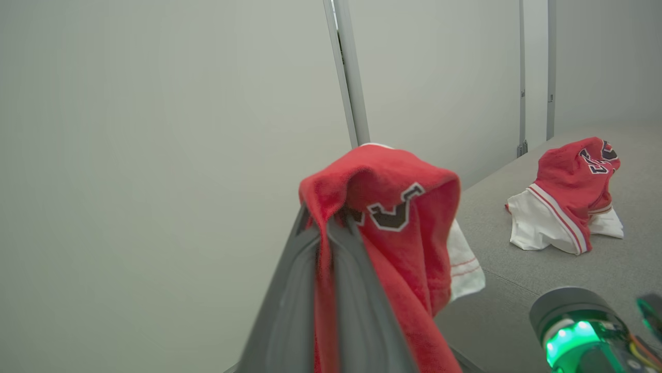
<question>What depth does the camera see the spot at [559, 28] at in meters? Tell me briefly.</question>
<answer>1.041 meters.</answer>
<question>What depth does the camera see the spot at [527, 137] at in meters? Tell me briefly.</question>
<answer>1.320 meters.</answer>
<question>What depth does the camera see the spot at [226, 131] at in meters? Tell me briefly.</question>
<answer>0.577 meters.</answer>
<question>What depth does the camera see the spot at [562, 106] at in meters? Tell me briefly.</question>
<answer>1.132 meters.</answer>
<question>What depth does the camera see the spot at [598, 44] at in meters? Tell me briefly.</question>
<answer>0.952 meters.</answer>
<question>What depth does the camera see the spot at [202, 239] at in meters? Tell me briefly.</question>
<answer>0.582 meters.</answer>
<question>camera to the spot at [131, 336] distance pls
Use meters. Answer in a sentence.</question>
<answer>It's roughly 0.527 meters from the lens.</answer>
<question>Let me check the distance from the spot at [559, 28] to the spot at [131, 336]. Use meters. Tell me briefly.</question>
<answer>Looks like 1.811 meters.</answer>
